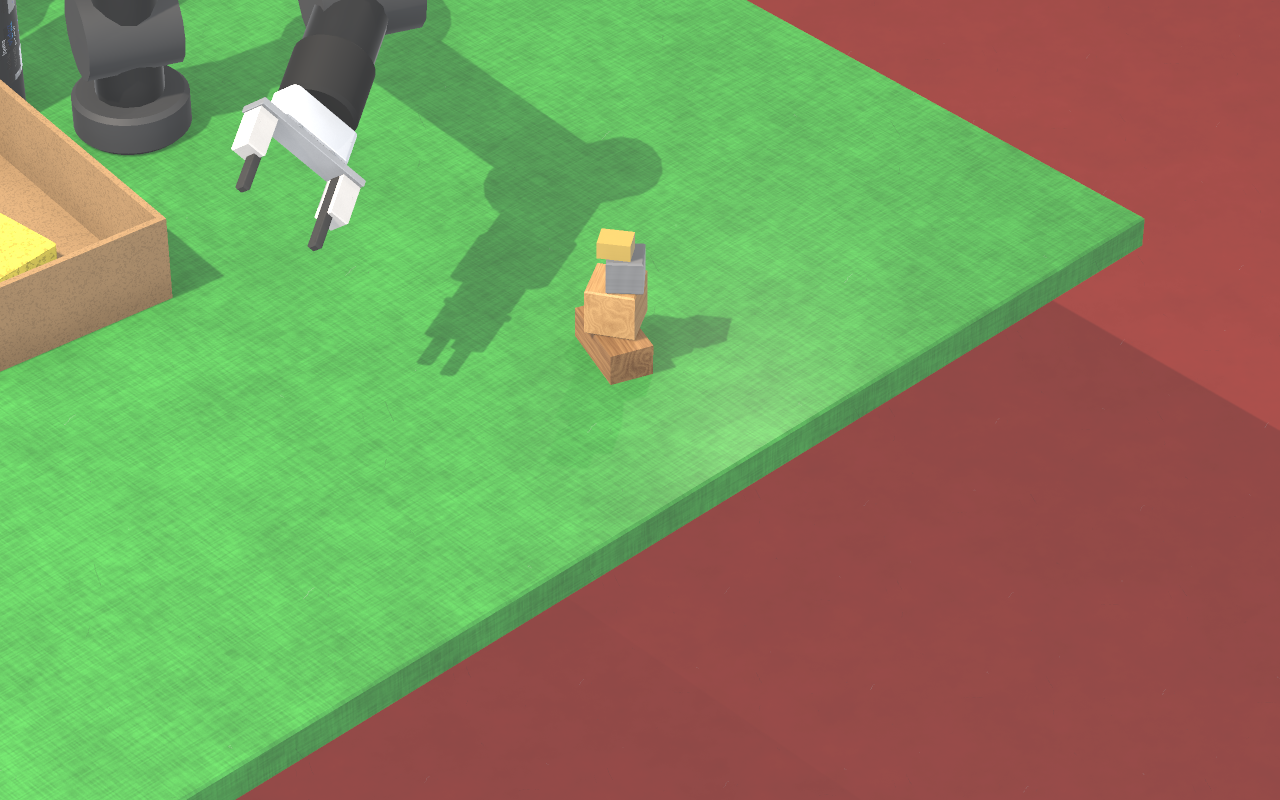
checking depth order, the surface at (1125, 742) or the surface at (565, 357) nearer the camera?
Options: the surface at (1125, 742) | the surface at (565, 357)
the surface at (565, 357)

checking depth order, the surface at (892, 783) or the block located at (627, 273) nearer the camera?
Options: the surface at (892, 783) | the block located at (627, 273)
the block located at (627, 273)

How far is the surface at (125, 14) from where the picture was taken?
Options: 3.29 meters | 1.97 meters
3.29 meters

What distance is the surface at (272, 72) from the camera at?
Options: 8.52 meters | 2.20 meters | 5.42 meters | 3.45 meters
3.45 meters

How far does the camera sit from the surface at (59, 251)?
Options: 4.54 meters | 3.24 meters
3.24 meters

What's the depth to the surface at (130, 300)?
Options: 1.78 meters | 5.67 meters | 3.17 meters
3.17 meters

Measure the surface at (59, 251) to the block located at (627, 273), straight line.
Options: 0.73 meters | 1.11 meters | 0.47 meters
0.47 meters

